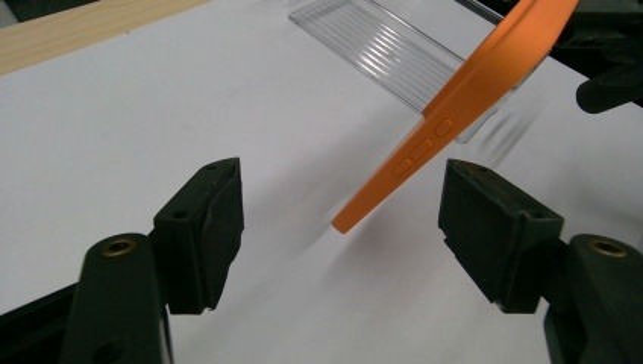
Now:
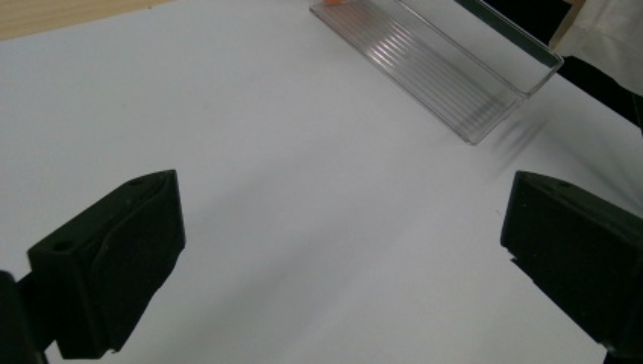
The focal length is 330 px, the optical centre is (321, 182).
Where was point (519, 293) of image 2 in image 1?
hidden
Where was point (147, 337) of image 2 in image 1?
out of view
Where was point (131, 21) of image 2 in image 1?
[106, 46]
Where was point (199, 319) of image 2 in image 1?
[183, 348]
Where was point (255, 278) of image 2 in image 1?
[239, 301]
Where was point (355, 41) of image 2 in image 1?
[336, 45]
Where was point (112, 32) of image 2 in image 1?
[88, 59]
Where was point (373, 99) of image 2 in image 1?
[357, 104]
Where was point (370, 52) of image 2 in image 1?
[352, 54]
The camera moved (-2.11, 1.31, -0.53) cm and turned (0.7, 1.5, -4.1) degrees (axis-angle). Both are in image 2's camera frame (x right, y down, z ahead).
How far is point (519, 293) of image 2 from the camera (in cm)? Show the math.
Same point in image 1: hidden, so can't triangulate
Depth by eye ≈ 25.9 cm
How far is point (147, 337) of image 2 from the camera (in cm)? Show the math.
Same point in image 1: out of view, so can't triangulate
Depth by eye ≈ 18.9 cm
